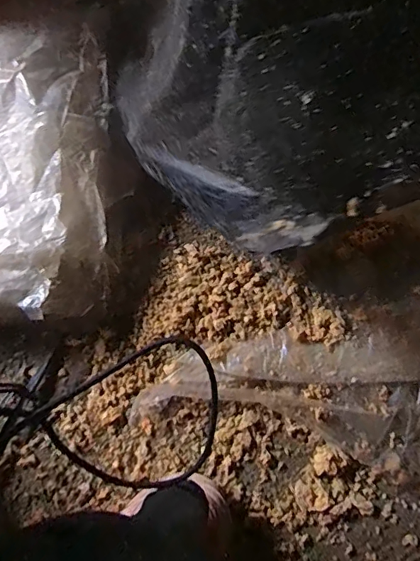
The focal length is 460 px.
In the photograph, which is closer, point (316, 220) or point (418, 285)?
point (316, 220)

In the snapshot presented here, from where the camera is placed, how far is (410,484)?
0.543 metres

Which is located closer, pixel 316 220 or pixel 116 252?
pixel 316 220

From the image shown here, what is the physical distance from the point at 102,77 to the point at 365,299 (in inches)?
17.47

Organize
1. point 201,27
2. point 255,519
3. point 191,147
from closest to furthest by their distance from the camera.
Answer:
point 201,27, point 191,147, point 255,519

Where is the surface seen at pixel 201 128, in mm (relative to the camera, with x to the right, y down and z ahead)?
(-9, -143, 423)

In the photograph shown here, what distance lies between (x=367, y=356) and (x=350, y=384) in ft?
0.132

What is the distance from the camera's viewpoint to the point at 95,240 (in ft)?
1.889

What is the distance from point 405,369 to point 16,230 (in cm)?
48.8

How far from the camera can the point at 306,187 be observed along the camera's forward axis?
1.144 ft

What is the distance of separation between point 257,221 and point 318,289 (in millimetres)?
201

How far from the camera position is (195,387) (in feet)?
1.850

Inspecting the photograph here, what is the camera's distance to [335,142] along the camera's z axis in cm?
30.8

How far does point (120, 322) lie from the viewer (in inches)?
23.40

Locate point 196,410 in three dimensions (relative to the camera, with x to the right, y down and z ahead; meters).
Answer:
(-0.015, 0.152, 0.569)

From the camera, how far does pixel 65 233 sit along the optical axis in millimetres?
556

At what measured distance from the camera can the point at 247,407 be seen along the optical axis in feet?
1.848

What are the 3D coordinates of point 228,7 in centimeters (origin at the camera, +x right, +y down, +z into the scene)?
(1.2, -18.1, 28.9)

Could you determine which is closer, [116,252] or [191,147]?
[191,147]

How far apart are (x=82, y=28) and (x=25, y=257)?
0.301 meters

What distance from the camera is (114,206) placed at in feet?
1.957

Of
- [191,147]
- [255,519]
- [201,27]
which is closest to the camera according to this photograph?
[201,27]

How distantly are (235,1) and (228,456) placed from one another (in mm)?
472
